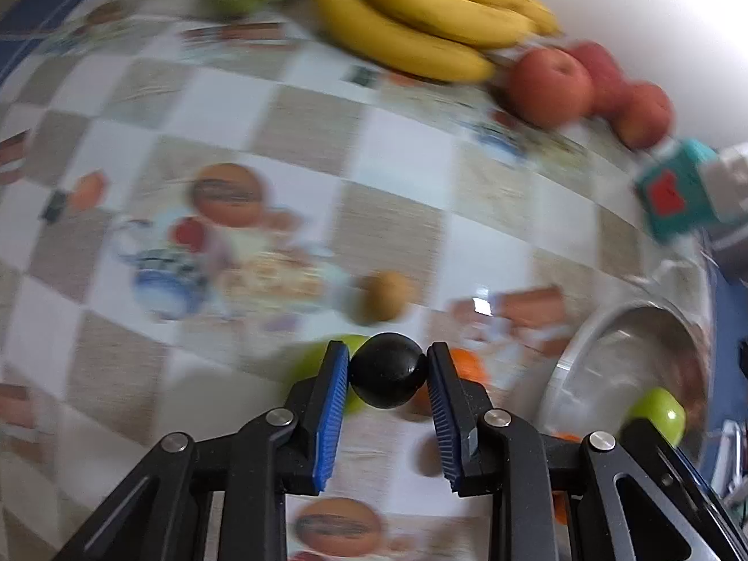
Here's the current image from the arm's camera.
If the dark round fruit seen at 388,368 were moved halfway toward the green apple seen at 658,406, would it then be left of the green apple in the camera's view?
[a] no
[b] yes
b
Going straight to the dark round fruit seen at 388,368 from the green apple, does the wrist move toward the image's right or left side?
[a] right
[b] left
b
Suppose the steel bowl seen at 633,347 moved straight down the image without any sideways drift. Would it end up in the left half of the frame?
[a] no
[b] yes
a
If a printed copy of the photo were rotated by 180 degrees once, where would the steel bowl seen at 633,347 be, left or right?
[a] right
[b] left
b
